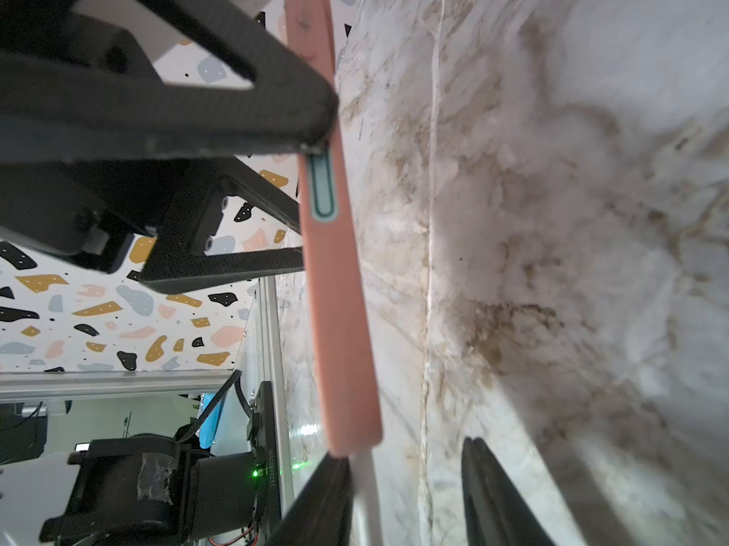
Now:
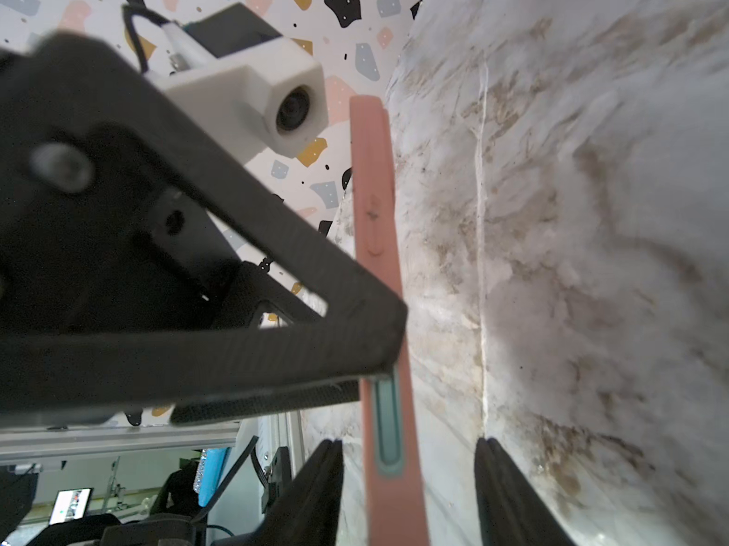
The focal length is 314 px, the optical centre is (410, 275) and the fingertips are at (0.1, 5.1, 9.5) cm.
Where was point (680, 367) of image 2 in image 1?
[593, 223]
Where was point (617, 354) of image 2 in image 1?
[541, 225]
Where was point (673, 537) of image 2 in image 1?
[573, 383]
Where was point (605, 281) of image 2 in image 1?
[537, 156]
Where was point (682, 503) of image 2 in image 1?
[583, 350]
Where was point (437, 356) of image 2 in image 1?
[392, 267]
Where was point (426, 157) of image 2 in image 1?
[390, 71]
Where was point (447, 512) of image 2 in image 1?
[394, 406]
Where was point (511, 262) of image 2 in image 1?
[458, 159]
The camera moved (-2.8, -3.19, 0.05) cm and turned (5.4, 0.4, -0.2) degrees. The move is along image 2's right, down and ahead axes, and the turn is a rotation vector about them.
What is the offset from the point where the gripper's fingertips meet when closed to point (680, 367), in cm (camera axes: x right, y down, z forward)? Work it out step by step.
In image 1: (593, 223)
Lens distortion: small
Without the rotation = (593, 223) rotated by (-5.4, -0.4, 0.2) degrees = (588, 254)
Shift in y = 254 - 367 = -113 px
Pixels from centre = 254 - 275 = -21 px
Depth = (focal length · move down - pixels from centre · move ahead) / shift = (314 · (-3.19) - (-21) · 0.05) / (-113) = (-1001.66 - (-1.05)) / (-113) = -1000.61 / (-113) = 8.9 cm
Right of the camera ≈ 7.7 cm
Down from the camera ≈ 2.4 cm
Offset = (right, down, depth) - fingertips = (7.7, 2.4, 8.9) - (0.1, 5.1, 9.5) = (7.6, -2.7, -0.6) cm
Between the fingers? no
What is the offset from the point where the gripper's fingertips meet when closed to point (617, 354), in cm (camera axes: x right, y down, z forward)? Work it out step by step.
In image 1: (541, 225)
Lens distortion: small
Without the rotation = (541, 225) rotated by (-5.4, -0.4, 0.2) degrees = (537, 256)
Shift in y = 256 - 354 = -98 px
Pixels from centre = 256 - 275 = -19 px
Depth = (focal length · move down - pixels from centre · move ahead) / shift = (314 · (-3.19) - (-19) · 0.05) / (-98) = (-1001.66 - (-0.95)) / (-98) = -1000.71 / (-98) = 10.2 cm
Right of the camera ≈ 6.7 cm
Down from the camera ≈ 2.4 cm
Offset = (right, down, depth) - fingertips = (6.7, 2.4, 10.2) - (0.1, 5.1, 9.5) = (6.6, -2.7, 0.7) cm
Between the fingers? no
